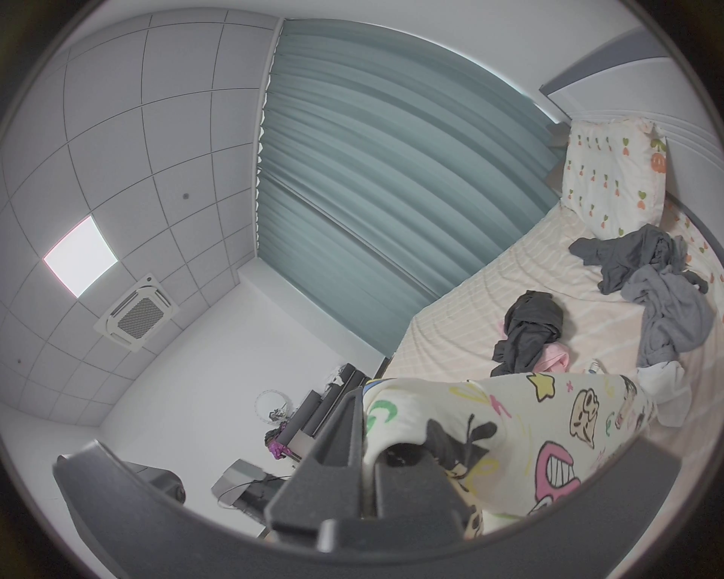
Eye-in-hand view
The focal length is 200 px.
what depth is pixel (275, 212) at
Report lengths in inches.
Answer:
91.3
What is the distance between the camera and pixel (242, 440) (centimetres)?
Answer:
207.6
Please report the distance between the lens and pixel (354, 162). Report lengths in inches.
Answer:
56.8
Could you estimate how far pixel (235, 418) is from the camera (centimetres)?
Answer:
219.4
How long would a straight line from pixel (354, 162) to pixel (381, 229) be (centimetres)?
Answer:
63.1
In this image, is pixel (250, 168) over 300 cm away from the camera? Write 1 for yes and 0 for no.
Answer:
0
